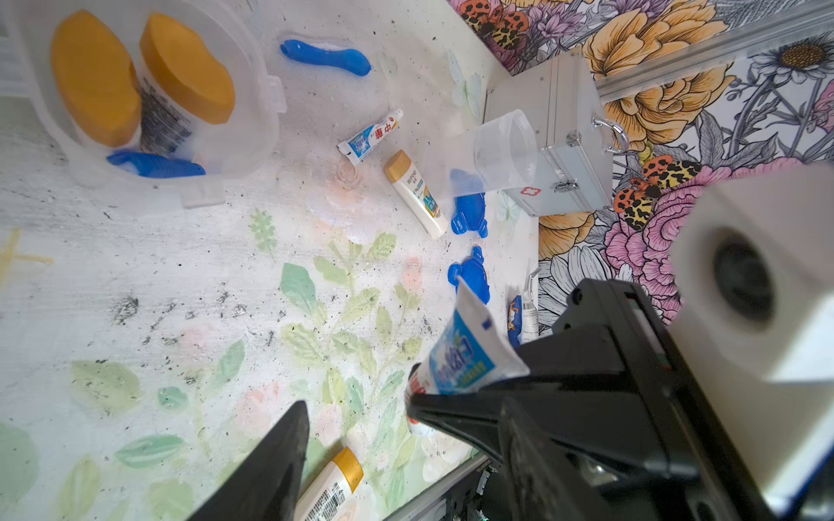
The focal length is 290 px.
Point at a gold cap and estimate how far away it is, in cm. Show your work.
Position in the image: (345, 460)
Opposite edges: (340, 452), (359, 483)
Apparent size = sqrt((359 - 340)^2 + (483 - 452)^2) = 36 px
Actual size: about 3.6 cm
Distance = focal length * actual size / apparent size = 290 * 3.6 / 36 = 29.0 cm
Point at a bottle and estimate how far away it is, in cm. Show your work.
Position in the image: (401, 170)
Opposite edges: (392, 157), (442, 234)
Apparent size = sqrt((442 - 392)^2 + (234 - 157)^2) = 92 px
Actual size: about 12.0 cm
Distance = focal length * actual size / apparent size = 290 * 12.0 / 92 = 37.8 cm
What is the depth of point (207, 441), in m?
0.229
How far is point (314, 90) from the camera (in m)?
0.307
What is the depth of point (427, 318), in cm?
42.2
